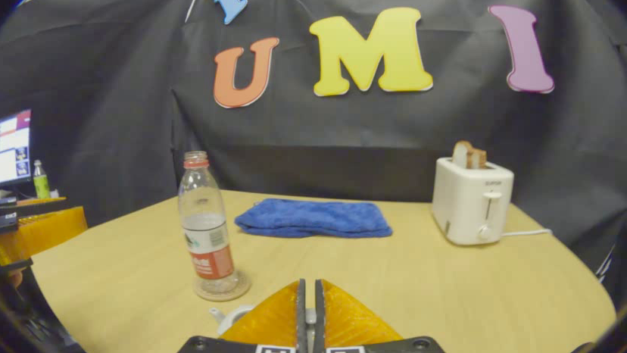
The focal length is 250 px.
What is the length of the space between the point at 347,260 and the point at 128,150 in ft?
3.425

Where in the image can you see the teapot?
(229,317)

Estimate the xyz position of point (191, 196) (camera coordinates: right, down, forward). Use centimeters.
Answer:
(-15.0, 2.8, 27.1)

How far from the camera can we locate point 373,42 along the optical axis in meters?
0.616

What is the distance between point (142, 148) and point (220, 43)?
2.134 feet

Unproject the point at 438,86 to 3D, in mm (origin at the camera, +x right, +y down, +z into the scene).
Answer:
(335, -273, 552)

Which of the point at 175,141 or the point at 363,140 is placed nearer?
the point at 363,140

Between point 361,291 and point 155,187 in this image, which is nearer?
point 361,291

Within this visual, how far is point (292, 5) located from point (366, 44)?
397 millimetres

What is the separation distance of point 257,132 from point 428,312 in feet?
2.580

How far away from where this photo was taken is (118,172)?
830mm

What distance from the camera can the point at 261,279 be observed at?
1.155 feet

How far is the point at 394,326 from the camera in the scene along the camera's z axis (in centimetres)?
23.2

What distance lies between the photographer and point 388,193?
694 mm

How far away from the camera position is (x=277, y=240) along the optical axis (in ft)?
1.651

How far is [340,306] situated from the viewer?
0.358 ft

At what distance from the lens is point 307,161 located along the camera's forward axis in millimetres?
772

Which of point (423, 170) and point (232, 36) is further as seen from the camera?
point (232, 36)
